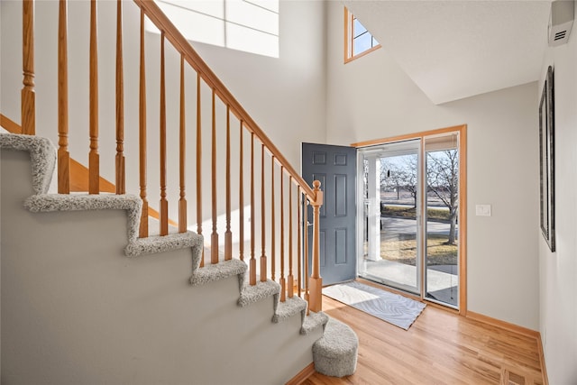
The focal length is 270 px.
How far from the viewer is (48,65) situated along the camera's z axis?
2.14 meters

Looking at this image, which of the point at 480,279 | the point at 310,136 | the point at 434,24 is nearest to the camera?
the point at 434,24

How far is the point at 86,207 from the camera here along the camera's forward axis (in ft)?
3.03

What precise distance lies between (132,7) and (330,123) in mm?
2813

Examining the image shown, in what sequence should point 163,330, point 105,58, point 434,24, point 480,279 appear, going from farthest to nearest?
1. point 480,279
2. point 105,58
3. point 434,24
4. point 163,330

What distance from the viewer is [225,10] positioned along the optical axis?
3107 mm

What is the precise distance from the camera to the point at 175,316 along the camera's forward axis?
122 cm

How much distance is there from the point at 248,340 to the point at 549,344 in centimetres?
191

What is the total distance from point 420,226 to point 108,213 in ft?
10.9

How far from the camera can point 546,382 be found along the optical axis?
183 centimetres

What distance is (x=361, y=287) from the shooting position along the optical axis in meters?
3.76

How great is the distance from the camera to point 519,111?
255cm

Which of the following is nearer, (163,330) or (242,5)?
(163,330)

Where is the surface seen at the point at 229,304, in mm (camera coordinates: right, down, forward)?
(-319, 603, 1443)

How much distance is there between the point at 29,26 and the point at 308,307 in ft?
7.30

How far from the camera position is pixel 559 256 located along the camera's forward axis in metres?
1.29

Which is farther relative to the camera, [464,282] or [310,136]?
[310,136]

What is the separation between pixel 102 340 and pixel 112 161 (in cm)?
190

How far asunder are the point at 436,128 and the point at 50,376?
3605 millimetres

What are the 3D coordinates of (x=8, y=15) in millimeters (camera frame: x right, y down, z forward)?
(-2099, -1325, 2006)

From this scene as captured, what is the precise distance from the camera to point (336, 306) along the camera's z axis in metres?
3.18

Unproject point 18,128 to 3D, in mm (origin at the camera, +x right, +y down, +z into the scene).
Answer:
(-2062, -489, 2043)

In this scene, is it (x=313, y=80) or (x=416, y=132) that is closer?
(x=416, y=132)
